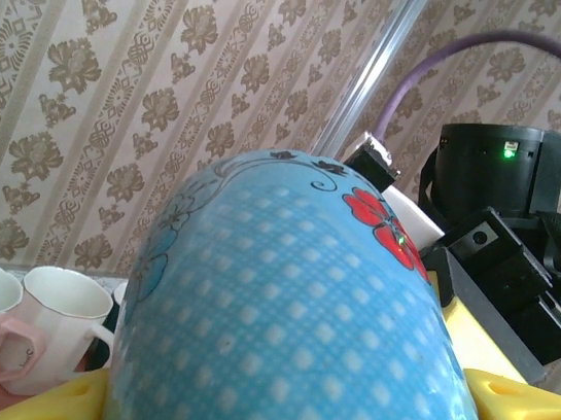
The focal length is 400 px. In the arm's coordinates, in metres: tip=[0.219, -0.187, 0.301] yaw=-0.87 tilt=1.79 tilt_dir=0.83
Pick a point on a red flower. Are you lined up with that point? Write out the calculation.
Red flower: at (369, 210)
Where the gripper would land if lowered straight down: (292, 394)
Offset right in the image ≈ -0.005 m (measured in the arm's xy plane; from this camera angle, the point appears right of the landing spot)
Offset up in the image ≈ 0.005 m
Image right, in the arm's axes = (cos(yaw), sin(yaw)) = (cos(-0.87), sin(-0.87)) = (0.645, -0.764)
Image up, in the arm's axes = (-sin(yaw), cos(yaw)) = (0.764, 0.645)
Move = offset right × image right + offset up × image up = -0.005 × (0.645, -0.764) + 0.005 × (0.764, 0.645) = (0.001, 0.007) m
Target = tip + move = (0.219, -0.187) + (0.001, 0.007) = (0.220, -0.180) m
Distance to move = √(0.001² + 0.007²) = 0.007 m
Lined up (within 0.02 m)? 0.007 < 0.02, so yes
